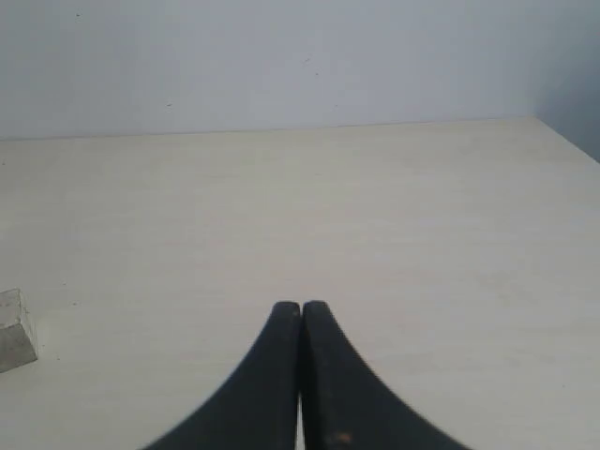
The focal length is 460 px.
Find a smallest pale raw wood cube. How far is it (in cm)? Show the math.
Location: (17, 333)
Endpoints: (18, 290), (18, 366)
Span in pixels = 366 - 290 = 76 px
Actual span ≈ 5.3 cm
Distance from the camera = focal length × actual span / span in pixels = 460 × 5.3 / 76 = 32.1 cm
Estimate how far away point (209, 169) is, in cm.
57.7
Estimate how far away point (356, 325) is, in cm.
35.8
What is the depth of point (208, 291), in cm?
39.3
